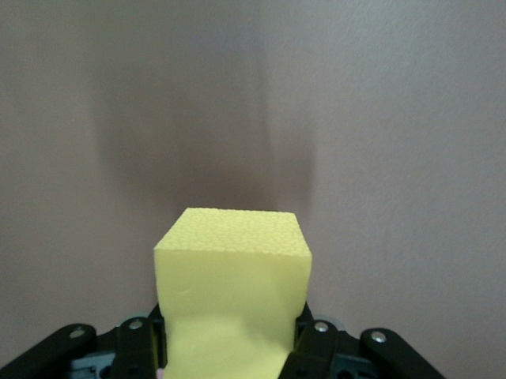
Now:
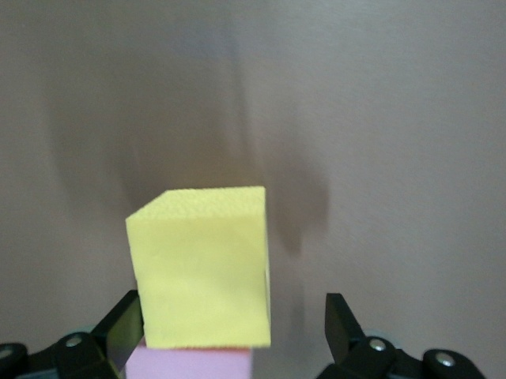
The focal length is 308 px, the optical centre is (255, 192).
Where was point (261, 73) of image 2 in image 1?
[261, 161]
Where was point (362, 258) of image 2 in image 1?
[349, 320]
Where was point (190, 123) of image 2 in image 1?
[202, 200]
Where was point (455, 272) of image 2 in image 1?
[434, 337]
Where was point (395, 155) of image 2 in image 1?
[378, 233]
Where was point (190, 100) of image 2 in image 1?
[201, 182]
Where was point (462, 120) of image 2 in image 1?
[437, 206]
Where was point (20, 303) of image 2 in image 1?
hidden
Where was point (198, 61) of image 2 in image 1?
[208, 151]
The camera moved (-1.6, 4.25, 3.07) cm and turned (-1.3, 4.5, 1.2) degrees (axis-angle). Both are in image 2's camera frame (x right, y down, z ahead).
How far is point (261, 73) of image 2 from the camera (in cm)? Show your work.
In image 1: (261, 161)
Lens distortion: small
Corrected for the turn = (261, 161) rotated by (1.3, -4.5, -1.2) degrees = (236, 154)
Disparity in y = 154 - 73 = 81 px
Pixels from centre = 154 - 192 = -38 px
Depth = (focal length × move down - pixels from centre × move ahead) / disparity = (308 × 4.25 - (-38) × 3.07) / 81 = (1309 - (-116.66)) / 81 = 1425.66 / 81 = 17.6 cm
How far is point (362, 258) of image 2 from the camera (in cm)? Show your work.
In image 1: (349, 320)
Lens distortion: small
Corrected for the turn = (349, 320) rotated by (1.3, -4.5, -1.2) degrees = (325, 308)
Disparity in y = 308 - 258 = 50 px
Pixels from centre = 308 - 192 = 116 px
Depth = (focal length × move down - pixels from centre × move ahead) / disparity = (308 × 4.25 - 116 × 3.07) / 50 = (1309 - 356.12) / 50 = 952.88 / 50 = 19.1 cm
